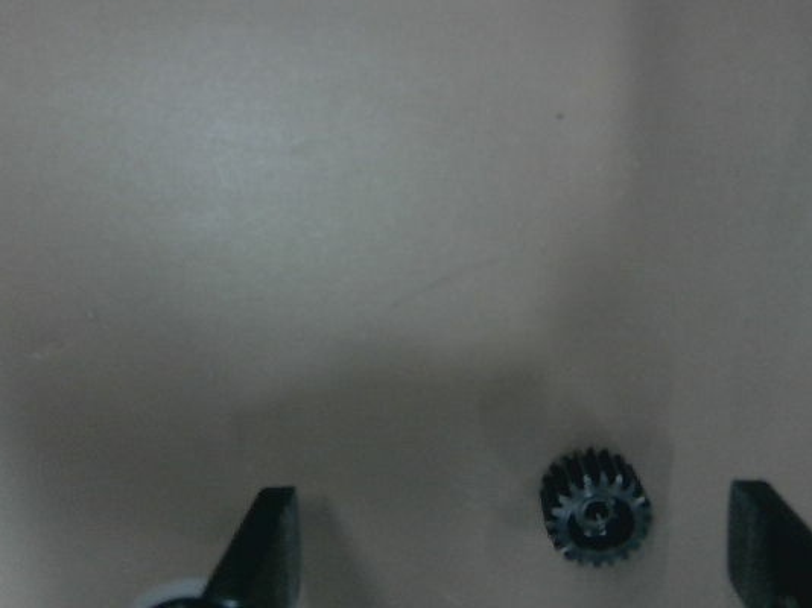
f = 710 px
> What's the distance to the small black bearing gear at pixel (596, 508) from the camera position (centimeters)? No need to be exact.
15 cm
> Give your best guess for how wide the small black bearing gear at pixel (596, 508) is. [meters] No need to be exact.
0.02 m
